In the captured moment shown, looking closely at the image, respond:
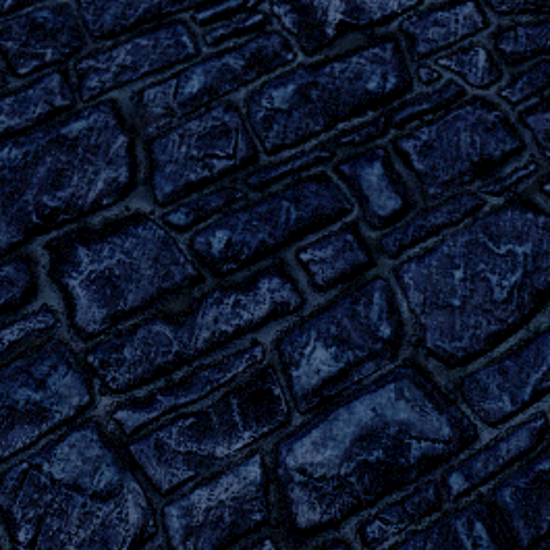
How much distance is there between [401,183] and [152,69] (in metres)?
1.48

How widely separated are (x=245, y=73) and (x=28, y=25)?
1.27 metres

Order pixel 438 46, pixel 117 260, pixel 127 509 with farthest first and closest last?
pixel 438 46
pixel 117 260
pixel 127 509

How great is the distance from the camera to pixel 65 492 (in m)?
3.06

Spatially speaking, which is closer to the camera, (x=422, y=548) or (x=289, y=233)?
(x=422, y=548)

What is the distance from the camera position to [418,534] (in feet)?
10.2

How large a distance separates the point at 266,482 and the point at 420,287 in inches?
44.0

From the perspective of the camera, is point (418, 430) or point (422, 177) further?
point (422, 177)

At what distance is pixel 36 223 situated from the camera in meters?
3.28

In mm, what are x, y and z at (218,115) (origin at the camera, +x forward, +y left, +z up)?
(3448, 300, 861)

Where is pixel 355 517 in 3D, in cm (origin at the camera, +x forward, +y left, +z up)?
(310, -33, -97)

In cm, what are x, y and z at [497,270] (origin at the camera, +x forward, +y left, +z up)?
(335, -108, 5)

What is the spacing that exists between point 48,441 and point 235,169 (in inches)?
59.1

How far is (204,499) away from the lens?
308cm

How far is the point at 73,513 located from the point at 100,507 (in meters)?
0.11

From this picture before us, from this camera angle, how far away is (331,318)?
10.7ft

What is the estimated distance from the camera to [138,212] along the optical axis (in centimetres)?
332

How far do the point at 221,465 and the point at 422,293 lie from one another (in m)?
1.20

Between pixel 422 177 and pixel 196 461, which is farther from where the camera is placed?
pixel 422 177

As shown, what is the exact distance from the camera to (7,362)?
3.15 metres

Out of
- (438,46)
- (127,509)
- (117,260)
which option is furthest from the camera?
(438,46)

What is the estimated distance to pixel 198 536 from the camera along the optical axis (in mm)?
3051

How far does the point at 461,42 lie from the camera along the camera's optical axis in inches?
142
